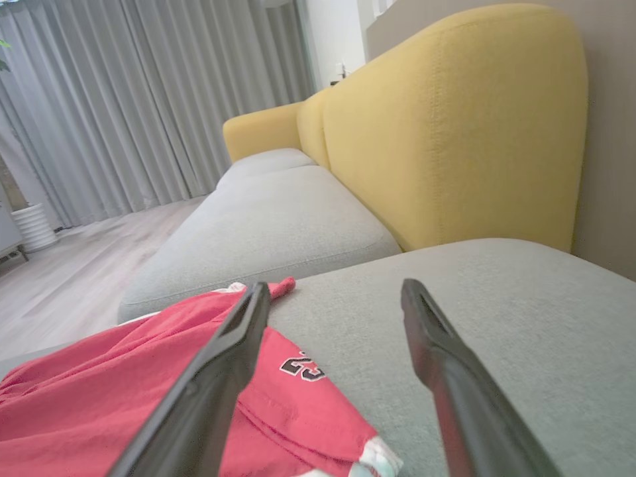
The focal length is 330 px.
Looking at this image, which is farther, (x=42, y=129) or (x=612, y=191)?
(x=42, y=129)

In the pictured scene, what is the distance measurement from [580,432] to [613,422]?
22mm

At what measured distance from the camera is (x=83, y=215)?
3491 millimetres

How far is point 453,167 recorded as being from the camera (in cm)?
54.2

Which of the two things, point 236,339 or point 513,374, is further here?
point 513,374

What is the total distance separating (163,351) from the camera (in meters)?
0.264

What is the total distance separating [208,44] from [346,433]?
372.8 centimetres

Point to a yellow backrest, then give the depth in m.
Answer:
[456, 126], 0.518 m

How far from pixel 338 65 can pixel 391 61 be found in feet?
5.661

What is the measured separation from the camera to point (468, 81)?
500 millimetres

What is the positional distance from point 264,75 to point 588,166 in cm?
329.8

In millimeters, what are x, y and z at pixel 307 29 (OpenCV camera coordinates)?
(-87, -1842, 3016)

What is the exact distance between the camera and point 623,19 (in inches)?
18.51

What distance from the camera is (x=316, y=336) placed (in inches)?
11.75

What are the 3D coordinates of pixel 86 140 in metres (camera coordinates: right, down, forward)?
(-2.248, -0.946, 3.296)

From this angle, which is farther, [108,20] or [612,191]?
[108,20]

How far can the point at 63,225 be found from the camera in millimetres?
3490

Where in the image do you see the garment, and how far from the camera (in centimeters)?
(126, 398), 24.0 centimeters

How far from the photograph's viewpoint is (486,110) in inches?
20.01
